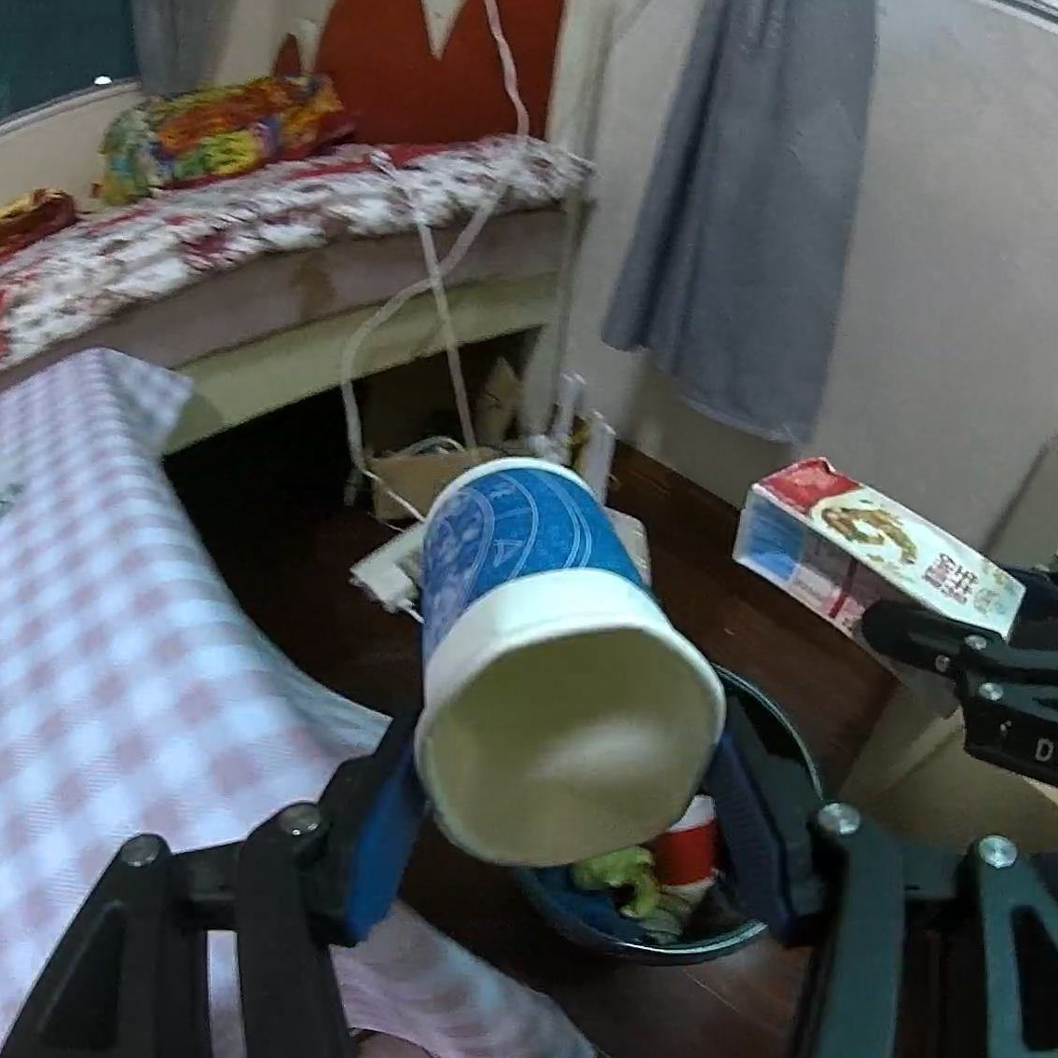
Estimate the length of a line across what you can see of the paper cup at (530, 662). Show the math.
Real span ≈ 5.5 cm
Opposite edges: (424, 658), (711, 669)
Apparent span = √((711 - 424)² + (669 - 658)²) = 287 px
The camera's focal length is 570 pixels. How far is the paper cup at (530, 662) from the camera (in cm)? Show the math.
Distance from the camera = focal length × real span / apparent span = 570 × 5.5 / 287 = 10.9 cm
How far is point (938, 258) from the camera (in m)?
0.492
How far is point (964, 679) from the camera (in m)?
0.125
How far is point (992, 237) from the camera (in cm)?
43.0
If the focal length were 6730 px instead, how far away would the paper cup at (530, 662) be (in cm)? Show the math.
Distance from the camera = focal length × real span / apparent span = 6730 × 5.5 / 287 = 129.0 cm
